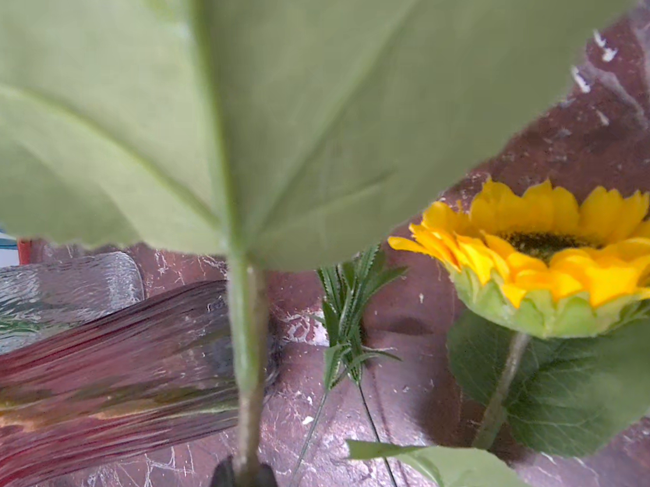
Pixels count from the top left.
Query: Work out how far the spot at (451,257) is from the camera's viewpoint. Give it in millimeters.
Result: ~174 mm.
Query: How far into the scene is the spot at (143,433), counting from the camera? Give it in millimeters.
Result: ~201 mm.
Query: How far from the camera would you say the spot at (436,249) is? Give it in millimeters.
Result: ~175 mm.
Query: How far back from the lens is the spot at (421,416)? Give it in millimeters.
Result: ~235 mm.
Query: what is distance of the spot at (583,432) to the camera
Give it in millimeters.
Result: ~177 mm.
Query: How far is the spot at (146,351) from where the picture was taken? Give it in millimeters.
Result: ~209 mm.
